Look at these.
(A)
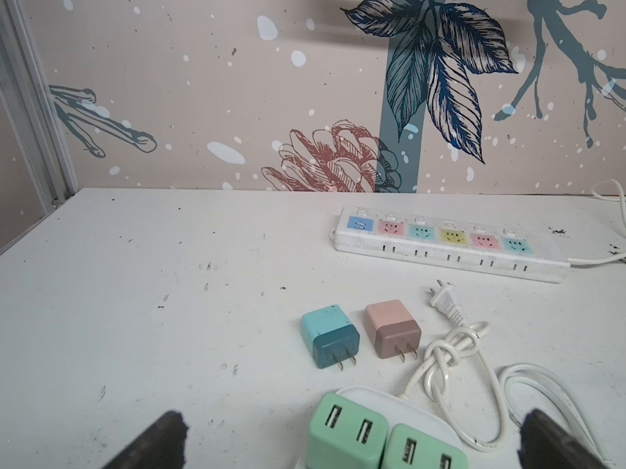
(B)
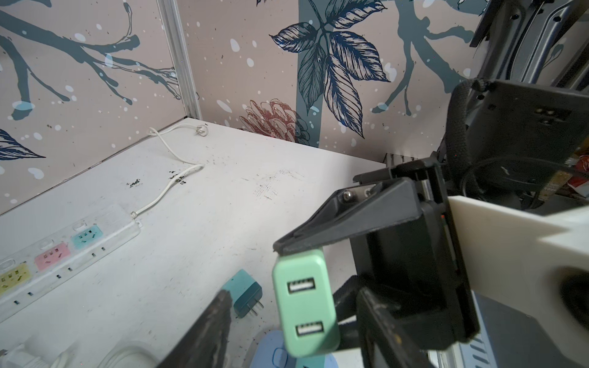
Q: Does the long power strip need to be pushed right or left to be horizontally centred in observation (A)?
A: left
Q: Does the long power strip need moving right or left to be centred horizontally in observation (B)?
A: right
